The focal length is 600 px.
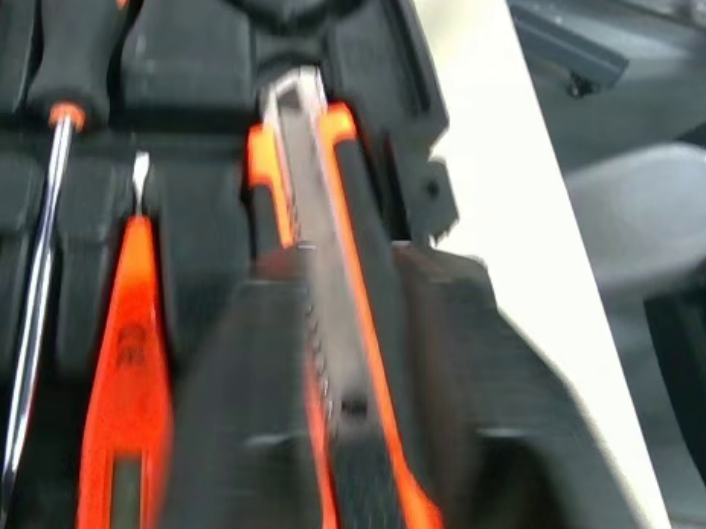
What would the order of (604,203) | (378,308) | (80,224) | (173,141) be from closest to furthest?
(378,308) → (80,224) → (173,141) → (604,203)

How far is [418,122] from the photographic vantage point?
0.158 m

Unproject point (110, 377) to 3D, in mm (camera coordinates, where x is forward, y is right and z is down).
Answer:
(119, -49, 23)

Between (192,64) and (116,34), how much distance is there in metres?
0.025

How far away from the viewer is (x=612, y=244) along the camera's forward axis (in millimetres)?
368

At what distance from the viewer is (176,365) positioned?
124mm

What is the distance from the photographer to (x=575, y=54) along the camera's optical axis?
117.8 centimetres

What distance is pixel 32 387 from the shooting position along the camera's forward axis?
11.8 centimetres

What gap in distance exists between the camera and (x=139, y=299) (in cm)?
12.6

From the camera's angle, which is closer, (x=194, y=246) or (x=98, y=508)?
(x=98, y=508)

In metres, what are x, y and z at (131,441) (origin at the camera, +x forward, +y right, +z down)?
(0.114, -0.043, 0.034)

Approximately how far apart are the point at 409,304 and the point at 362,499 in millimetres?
29

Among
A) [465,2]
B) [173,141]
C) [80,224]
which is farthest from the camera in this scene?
[465,2]

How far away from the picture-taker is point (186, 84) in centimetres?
15.6

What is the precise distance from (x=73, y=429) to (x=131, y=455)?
0.016m

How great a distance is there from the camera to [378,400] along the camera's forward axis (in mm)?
91

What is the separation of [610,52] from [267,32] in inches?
46.97

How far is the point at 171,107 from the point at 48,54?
3.5cm

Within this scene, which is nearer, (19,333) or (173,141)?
(19,333)

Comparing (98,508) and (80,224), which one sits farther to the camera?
(80,224)

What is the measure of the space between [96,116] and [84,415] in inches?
2.95

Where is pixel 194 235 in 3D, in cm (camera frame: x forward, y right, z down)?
(13.5, -3.6, -0.7)

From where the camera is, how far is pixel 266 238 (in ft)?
0.447
